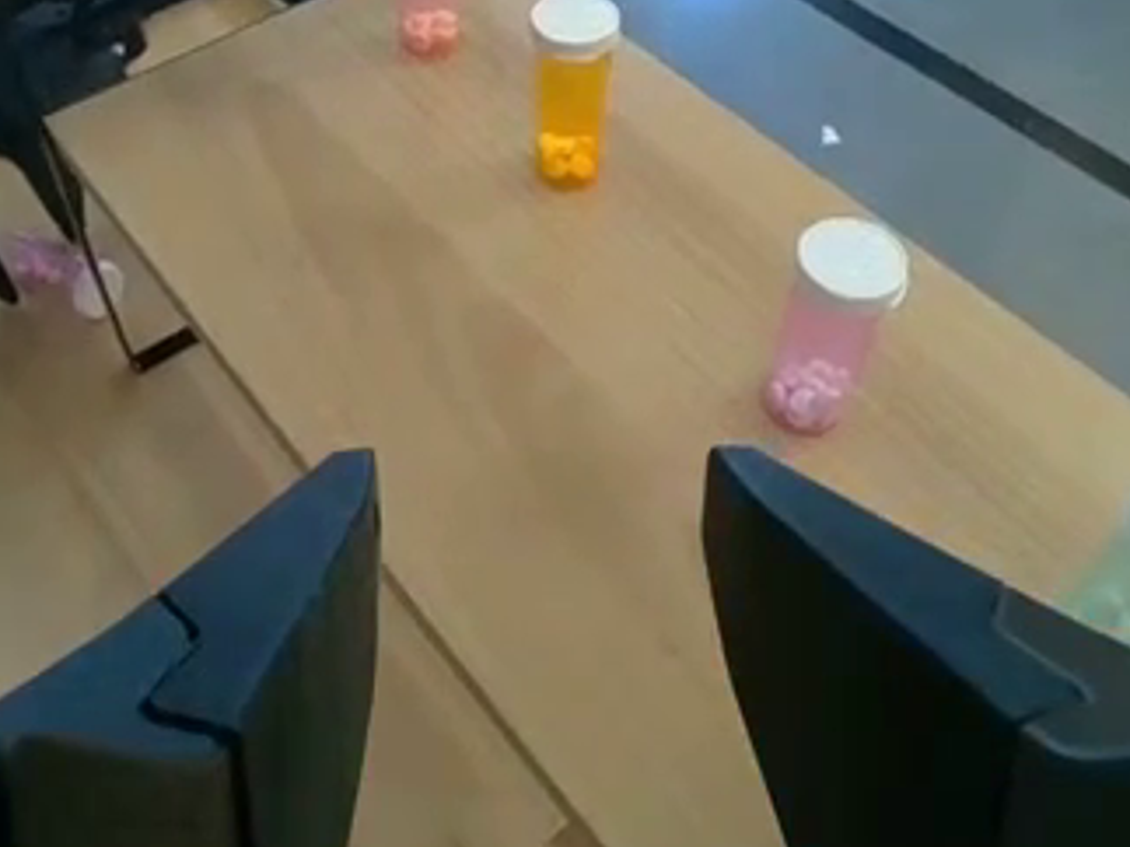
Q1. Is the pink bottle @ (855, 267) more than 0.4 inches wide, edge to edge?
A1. Yes.

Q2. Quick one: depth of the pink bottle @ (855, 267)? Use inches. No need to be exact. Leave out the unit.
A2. 11

